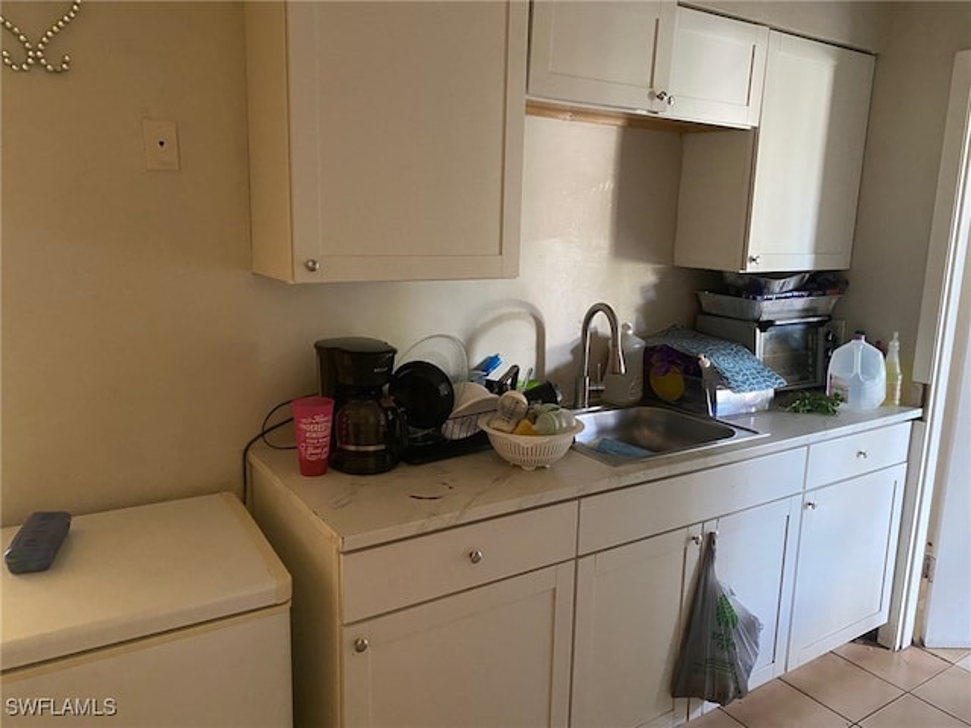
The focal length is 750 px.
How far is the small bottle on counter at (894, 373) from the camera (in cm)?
253.9
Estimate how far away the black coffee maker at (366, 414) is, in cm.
170.1
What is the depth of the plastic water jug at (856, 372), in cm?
250.2
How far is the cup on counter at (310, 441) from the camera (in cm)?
166.1
